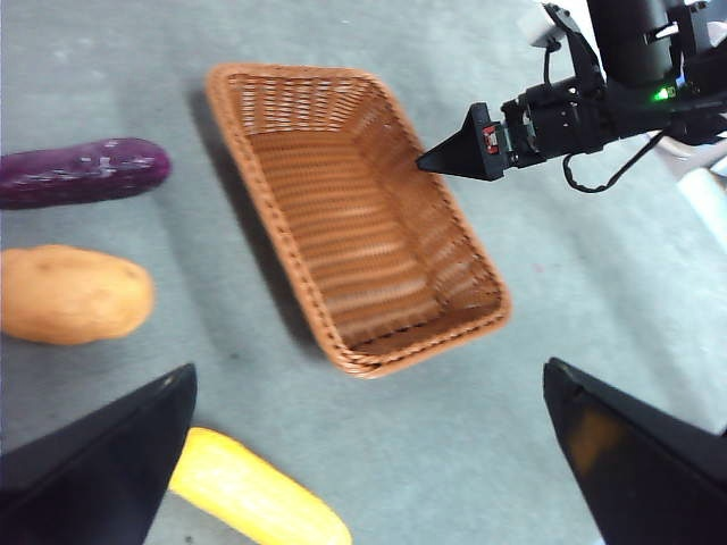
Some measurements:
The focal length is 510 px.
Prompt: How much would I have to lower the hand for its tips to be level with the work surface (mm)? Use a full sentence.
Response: The fingertips are 253 mm off the work surface.

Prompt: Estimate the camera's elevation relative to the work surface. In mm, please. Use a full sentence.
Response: The lens's height over the work surface is 366 mm.

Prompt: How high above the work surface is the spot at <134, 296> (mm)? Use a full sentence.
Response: The spot at <134, 296> is 44 mm above the work surface.

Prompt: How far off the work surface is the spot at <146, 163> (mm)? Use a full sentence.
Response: Relative to the work surface, the height of the spot at <146, 163> is 33 mm.

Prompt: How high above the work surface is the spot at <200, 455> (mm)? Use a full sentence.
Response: The spot at <200, 455> is 41 mm above the work surface.

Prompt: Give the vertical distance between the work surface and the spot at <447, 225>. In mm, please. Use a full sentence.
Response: The spot at <447, 225> is 47 mm above the work surface.

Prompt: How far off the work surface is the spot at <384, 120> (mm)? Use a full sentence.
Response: Measured up from the work surface, the spot at <384, 120> is at 45 mm.

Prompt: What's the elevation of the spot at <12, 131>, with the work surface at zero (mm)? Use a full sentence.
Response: Measured up from the work surface, the spot at <12, 131> is at 0 mm.

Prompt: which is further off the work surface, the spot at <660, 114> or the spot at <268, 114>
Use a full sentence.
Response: The one that's higher is the spot at <660, 114>.

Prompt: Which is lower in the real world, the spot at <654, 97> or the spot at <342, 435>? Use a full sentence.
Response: The one that's lower is the spot at <342, 435>.

